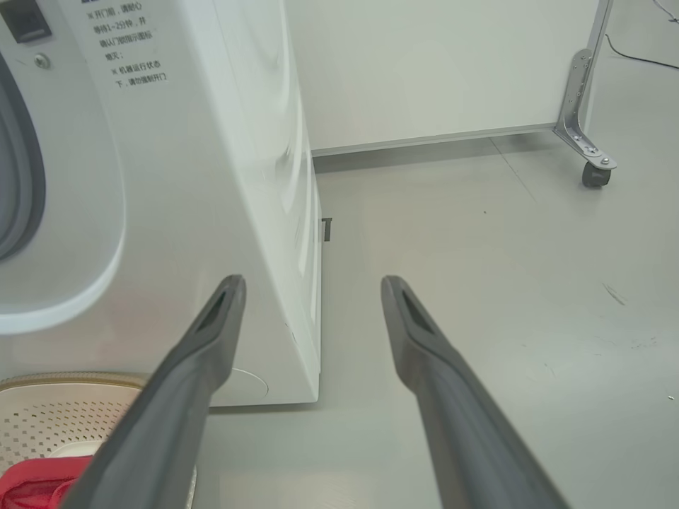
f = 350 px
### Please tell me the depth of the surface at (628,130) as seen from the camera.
80.8 centimetres

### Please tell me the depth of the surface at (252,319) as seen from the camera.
27.7 centimetres

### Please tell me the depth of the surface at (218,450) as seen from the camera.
36.3 centimetres

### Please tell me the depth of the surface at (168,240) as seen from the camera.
21.9 centimetres

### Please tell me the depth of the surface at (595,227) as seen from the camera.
58.0 centimetres

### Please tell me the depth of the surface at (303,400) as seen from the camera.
37.2 centimetres

